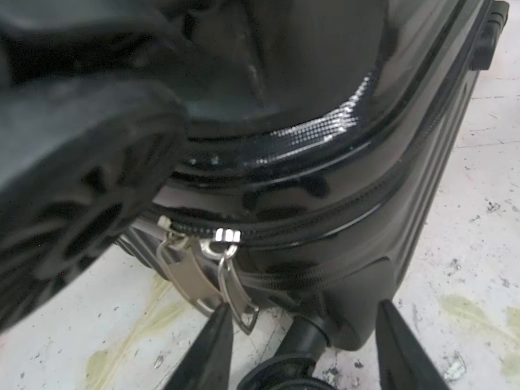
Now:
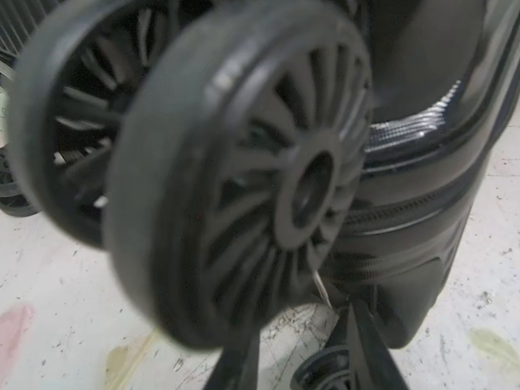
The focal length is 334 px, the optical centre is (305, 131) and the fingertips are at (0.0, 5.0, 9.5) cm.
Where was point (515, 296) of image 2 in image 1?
[483, 260]
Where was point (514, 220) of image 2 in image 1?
[482, 187]
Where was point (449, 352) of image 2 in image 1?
[421, 320]
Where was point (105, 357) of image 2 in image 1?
[85, 363]
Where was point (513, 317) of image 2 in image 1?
[481, 280]
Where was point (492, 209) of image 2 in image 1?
[460, 179]
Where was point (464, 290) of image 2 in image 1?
[435, 259]
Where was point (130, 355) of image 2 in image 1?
[110, 357]
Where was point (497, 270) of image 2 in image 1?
[466, 237]
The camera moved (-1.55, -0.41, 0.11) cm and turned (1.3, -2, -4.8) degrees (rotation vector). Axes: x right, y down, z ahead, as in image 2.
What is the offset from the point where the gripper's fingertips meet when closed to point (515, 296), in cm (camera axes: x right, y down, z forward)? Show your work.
Match in image 1: (483, 260)
Lens distortion: small
Without the rotation = (483, 260) rotated by (-1.3, 2, 4.8) degrees = (488, 287)
Disparity in x = 488 − 515 = -27 px
Pixels from centre = 488 − 305 = 183 px
Depth = (focal length × move right − pixels from centre × move ahead) / disparity = (334 × (-1.55) − 183 × 0.11) / (-27) = (-517.7 − 20.13) / (-27) = -537.83 / (-27) = 19.9 cm
Right of the camera ≈ 12.5 cm
Down from the camera ≈ 9.2 cm
Offset = (right, down, depth) − fingertips = (12.5, 9.2, 19.9) − (0.0, 5.0, 9.5) = (12.5, 4.2, 10.4) cm
Would closing now pinch that exact spot? no
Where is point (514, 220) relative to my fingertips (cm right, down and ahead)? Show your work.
Match in image 1: (482, 187)
Lens distortion: small
Without the rotation = (482, 187) rotated by (-1.3, 2, 4.8) degrees = (492, 211)
Disparity in x = 492 − 514 = -22 px
Pixels from centre = 492 − 305 = 187 px
Depth = (focal length × move right − pixels from centre × move ahead) / disparity = (334 × (-1.55) − 187 × 0.11) / (-22) = (-517.7 − 20.57) / (-22) = -538.27 / (-22) = 24.5 cm
Right of the camera ≈ 15.4 cm
Down from the camera ≈ 6.1 cm
Offset = (right, down, depth) − fingertips = (15.4, 6.1, 24.5) − (0.0, 5.0, 9.5) = (15.4, 1.1, 15.0) cm
Would closing now pinch that exact spot? no
